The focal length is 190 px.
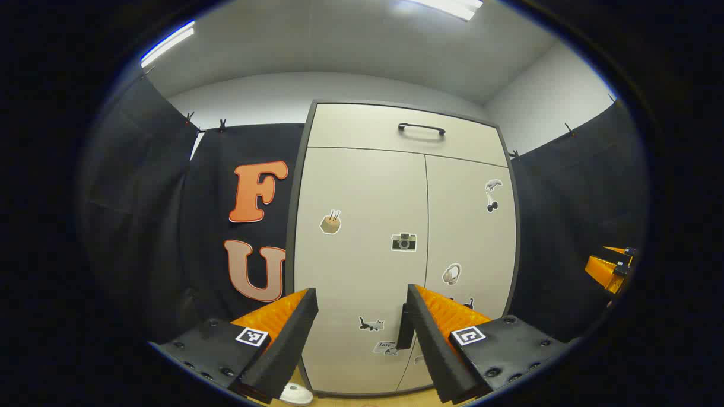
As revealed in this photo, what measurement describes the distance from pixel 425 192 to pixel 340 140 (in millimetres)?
217

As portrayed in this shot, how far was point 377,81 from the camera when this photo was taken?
1677mm

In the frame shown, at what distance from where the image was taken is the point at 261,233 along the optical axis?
744 mm

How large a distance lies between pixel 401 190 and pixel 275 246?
2.089ft

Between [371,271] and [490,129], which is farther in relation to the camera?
[490,129]

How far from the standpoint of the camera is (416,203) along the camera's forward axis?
1.166 ft

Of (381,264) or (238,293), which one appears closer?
(381,264)

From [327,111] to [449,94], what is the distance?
2.19m

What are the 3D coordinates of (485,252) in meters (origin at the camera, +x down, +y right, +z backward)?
(0.116, 0.257, -0.322)

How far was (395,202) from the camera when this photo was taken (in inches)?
13.99

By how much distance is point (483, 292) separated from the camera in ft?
0.96

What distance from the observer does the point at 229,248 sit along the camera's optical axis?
696 mm

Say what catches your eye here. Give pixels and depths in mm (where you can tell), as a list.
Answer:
- curved black bar handle [422, 127]: 402 mm
- white shoe [295, 394]

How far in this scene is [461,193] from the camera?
1.189ft

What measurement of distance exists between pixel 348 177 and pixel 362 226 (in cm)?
11.2

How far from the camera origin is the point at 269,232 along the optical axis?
75.1cm

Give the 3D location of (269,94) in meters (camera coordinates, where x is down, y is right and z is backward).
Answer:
(-1.236, -0.930, -1.435)

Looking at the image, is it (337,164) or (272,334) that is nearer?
(272,334)
